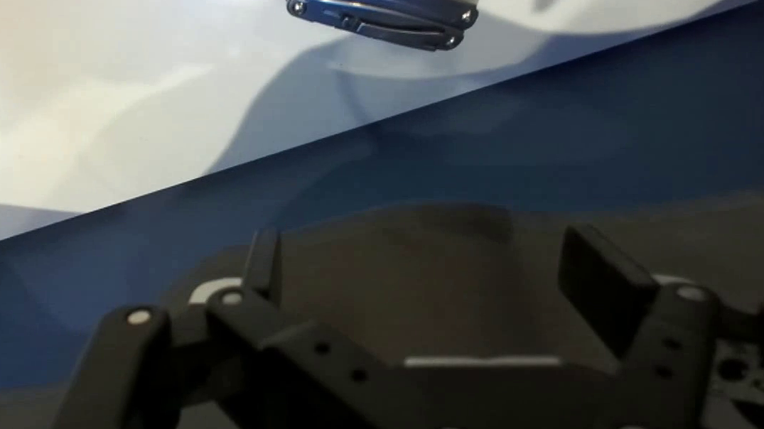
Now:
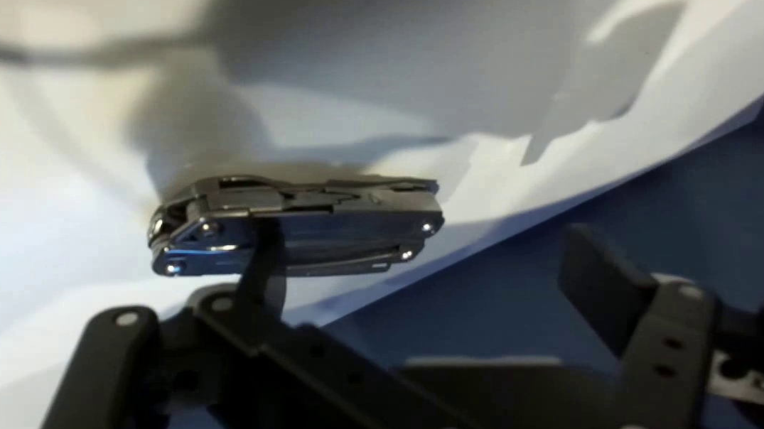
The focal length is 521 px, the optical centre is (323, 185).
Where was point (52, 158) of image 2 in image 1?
out of view
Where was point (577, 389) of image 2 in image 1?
on the gripper
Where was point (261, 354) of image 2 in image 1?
on the gripper
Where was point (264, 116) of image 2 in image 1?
out of view
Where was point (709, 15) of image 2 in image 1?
out of view
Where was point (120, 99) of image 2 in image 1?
out of view
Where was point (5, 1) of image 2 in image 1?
out of view
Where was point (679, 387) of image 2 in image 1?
on the gripper
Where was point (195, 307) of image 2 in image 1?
on the gripper
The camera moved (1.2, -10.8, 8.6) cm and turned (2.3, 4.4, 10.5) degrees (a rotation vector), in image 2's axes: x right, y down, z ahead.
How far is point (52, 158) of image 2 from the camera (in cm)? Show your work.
Match in image 1: out of view, so can't triangulate
Depth ≈ 12.9 cm
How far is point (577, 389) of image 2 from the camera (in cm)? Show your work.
Match in image 1: it moves with the camera, so can't triangulate
Depth ≈ 8.9 cm
